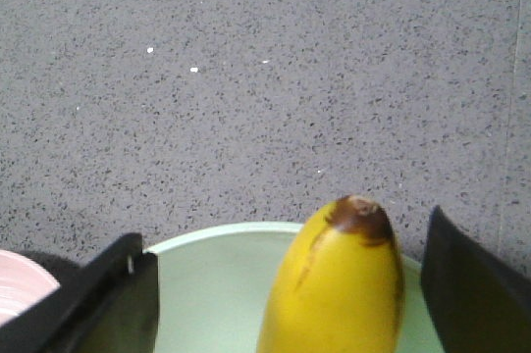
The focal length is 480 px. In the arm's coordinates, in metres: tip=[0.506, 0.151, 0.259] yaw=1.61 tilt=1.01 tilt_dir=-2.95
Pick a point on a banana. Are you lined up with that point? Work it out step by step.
Banana: pixel (334, 309)
Spot straight below the gripper: (302, 282)
Error right in the image: about 0.007 m
Error up in the image: about -0.006 m
Image right, in the arm's axes = (cos(yaw), sin(yaw)) = (cos(1.61), sin(1.61)) = (-0.039, 0.999)
Image up, in the arm's axes = (-sin(yaw), cos(yaw)) = (-0.999, -0.039)
Move = error right * image right + error up * image up = 0.007 * (-0.039, 0.999) + (-0.006) * (-0.999, -0.039) = (0.006, 0.007) m
New position = tip + move = (0.506, 0.151) + (0.006, 0.007) = (0.512, 0.158) m
Length of the move = sqrt(0.006^2 + 0.007^2) = 0.009 m
Lined up (within 0.02 m)? 0.009 < 0.02, so yes
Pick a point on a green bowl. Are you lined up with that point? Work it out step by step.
Green bowl: pixel (218, 270)
Spot straight below the gripper: (302, 282)
Error right in the image: about -0.046 m
Error up in the image: about 0.027 m
Image right, in the arm's axes = (cos(yaw), sin(yaw)) = (cos(1.61), sin(1.61)) = (-0.039, 0.999)
Image up, in the arm's axes = (-sin(yaw), cos(yaw)) = (-0.999, -0.039)
Move = error right * image right + error up * image up = -0.046 * (-0.039, 0.999) + 0.027 * (-0.999, -0.039) = (-0.025, -0.047) m
New position = tip + move = (0.506, 0.151) + (-0.025, -0.047) = (0.481, 0.104) m
Length of the move = sqrt((-0.025)^2 + (-0.047)^2) = 0.053 m
Lined up (within 0.02 m)? 0.053 >= 0.02, so no
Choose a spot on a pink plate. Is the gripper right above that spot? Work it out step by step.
Pink plate: pixel (7, 282)
Spot straight below the gripper: (302, 282)
Error right in the image: about -0.189 m
Error up in the image: about 0.051 m
Image right, in the arm's axes = (cos(yaw), sin(yaw)) = (cos(1.61), sin(1.61)) = (-0.039, 0.999)
Image up, in the arm's axes = (-sin(yaw), cos(yaw)) = (-0.999, -0.039)
Move = error right * image right + error up * image up = -0.189 * (-0.039, 0.999) + 0.051 * (-0.999, -0.039) = (-0.044, -0.191) m
New position = tip + move = (0.506, 0.151) + (-0.044, -0.191) = (0.462, -0.040) m
Length of the move = sqrt((-0.044)^2 + (-0.191)^2) = 0.196 m
Lined up (within 0.02 m)? 0.196 >= 0.02, so no
